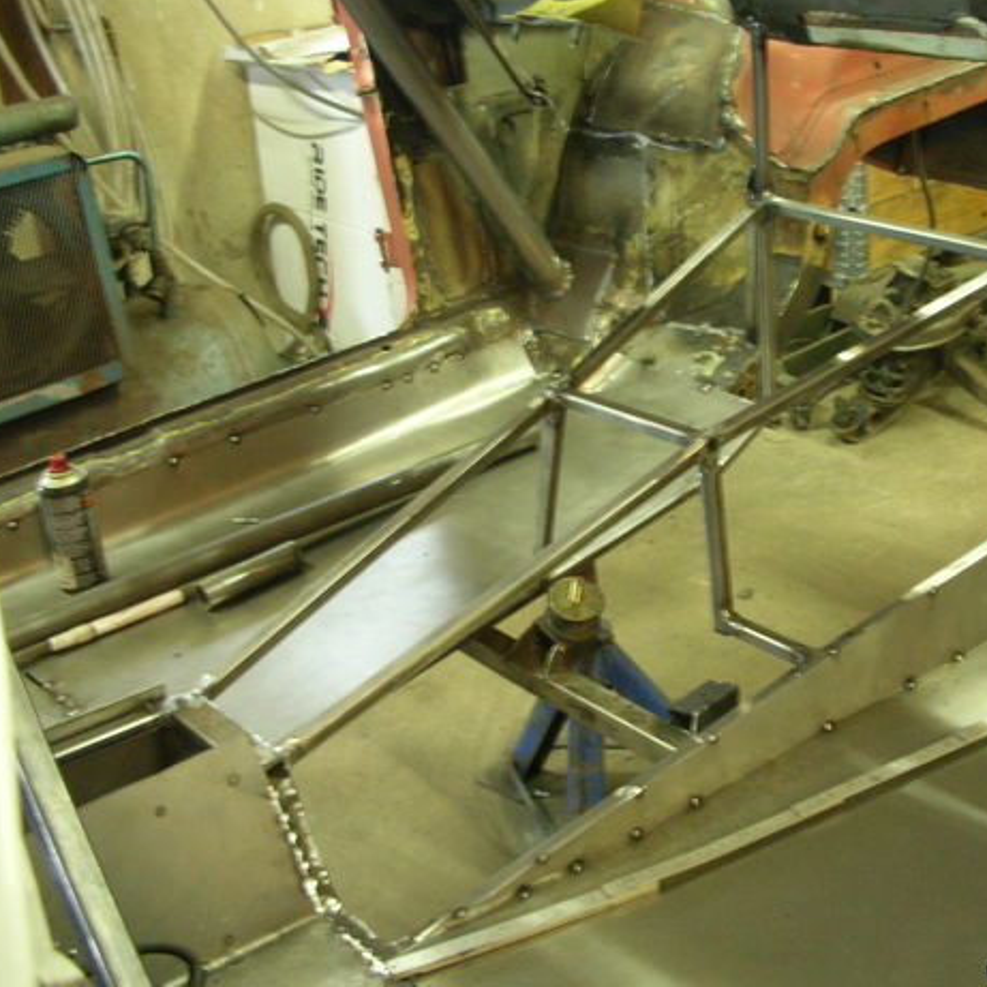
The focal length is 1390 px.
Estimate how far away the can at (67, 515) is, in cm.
193.8
